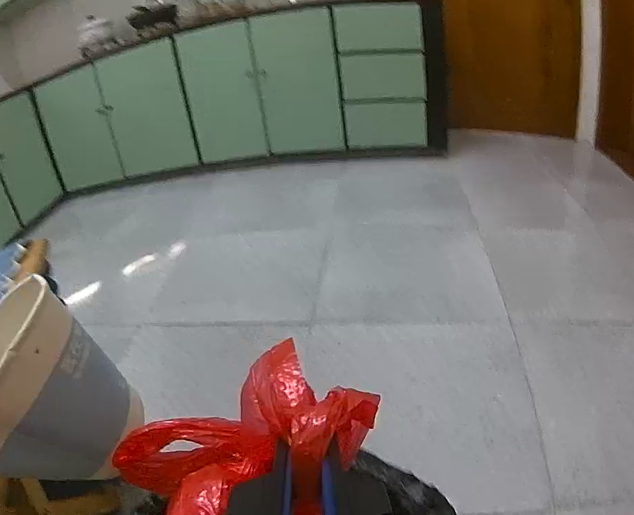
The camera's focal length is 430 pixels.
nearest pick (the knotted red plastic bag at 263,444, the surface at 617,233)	the knotted red plastic bag at 263,444
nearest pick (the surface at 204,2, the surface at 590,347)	the surface at 590,347
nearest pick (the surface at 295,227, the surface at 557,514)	the surface at 557,514
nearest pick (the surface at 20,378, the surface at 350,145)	the surface at 20,378
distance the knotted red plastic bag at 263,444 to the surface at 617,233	158.9 cm
